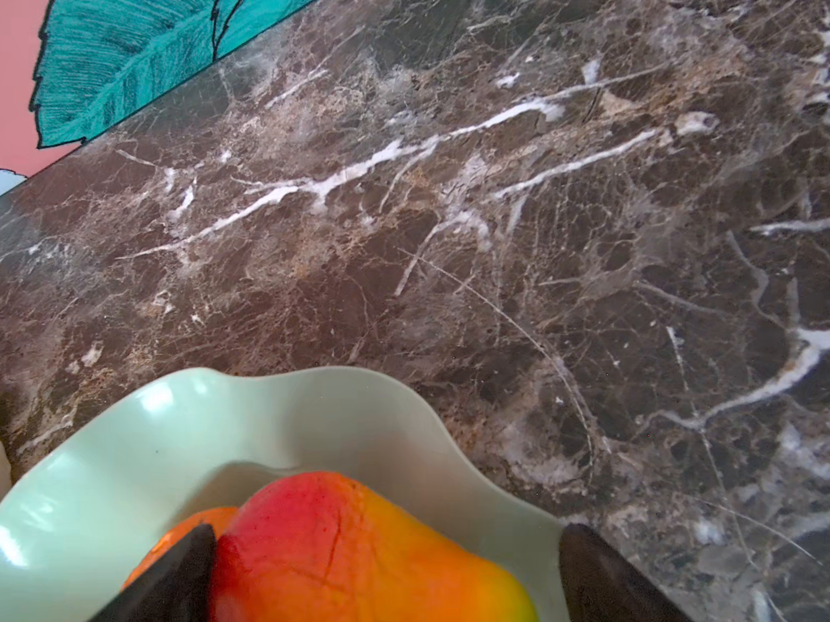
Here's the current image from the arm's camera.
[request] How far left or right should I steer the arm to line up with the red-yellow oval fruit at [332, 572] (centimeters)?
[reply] left: 1.2cm
